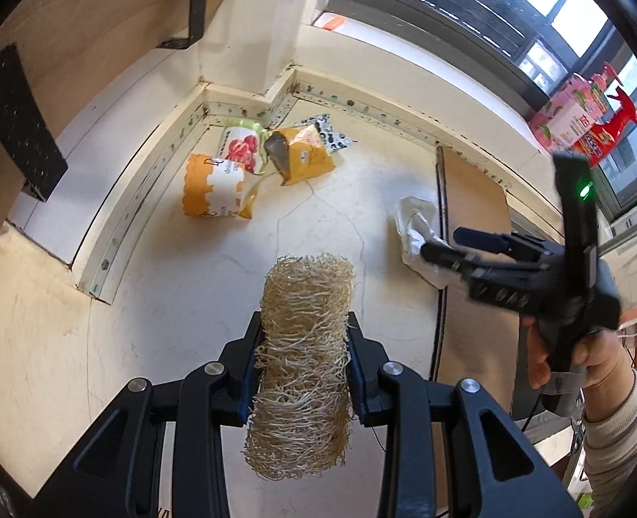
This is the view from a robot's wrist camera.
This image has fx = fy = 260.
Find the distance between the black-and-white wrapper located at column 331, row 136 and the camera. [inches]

I'd say 12.5 in.

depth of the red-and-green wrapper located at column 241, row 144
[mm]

The red-and-green wrapper located at column 241, row 144 sits about 274 mm away.

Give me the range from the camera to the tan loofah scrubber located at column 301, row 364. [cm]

Looks like 8.5 cm.

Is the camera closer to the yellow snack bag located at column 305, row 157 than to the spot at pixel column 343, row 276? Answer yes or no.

no

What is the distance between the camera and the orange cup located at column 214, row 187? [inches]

About 8.6 in from the camera.

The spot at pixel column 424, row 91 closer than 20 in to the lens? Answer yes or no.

yes

